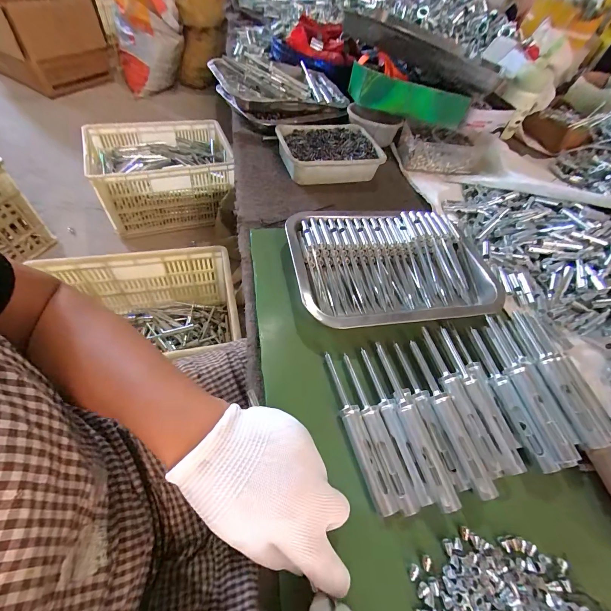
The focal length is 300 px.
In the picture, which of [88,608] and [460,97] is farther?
[460,97]

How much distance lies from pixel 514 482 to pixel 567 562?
0.199 feet

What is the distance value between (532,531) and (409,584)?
0.397 feet

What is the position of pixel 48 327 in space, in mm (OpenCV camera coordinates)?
(-206, 18, 241)

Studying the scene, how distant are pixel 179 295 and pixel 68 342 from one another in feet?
2.289

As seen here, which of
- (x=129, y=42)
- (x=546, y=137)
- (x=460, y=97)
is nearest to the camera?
(x=460, y=97)

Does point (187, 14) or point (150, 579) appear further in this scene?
point (187, 14)

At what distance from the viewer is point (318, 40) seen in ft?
2.231

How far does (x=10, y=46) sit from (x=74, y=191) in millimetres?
702

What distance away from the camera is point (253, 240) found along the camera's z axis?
407 mm

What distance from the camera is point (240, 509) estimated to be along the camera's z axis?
0.610 ft

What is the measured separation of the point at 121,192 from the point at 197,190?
238 millimetres

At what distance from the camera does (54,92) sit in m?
1.588

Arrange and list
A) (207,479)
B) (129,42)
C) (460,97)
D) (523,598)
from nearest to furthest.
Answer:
(207,479)
(523,598)
(460,97)
(129,42)

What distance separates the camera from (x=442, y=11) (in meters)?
0.765

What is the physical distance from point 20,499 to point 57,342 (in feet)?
0.389

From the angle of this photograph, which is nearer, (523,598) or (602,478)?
(523,598)

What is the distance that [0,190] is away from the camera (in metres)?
0.870

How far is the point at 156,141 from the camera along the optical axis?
1085mm

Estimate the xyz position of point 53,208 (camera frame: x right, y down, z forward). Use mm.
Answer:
(-924, -354, 1098)

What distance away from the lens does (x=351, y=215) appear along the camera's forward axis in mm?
418

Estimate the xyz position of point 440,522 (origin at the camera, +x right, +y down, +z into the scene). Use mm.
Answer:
(114, 184, 254)

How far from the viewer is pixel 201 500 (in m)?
0.189
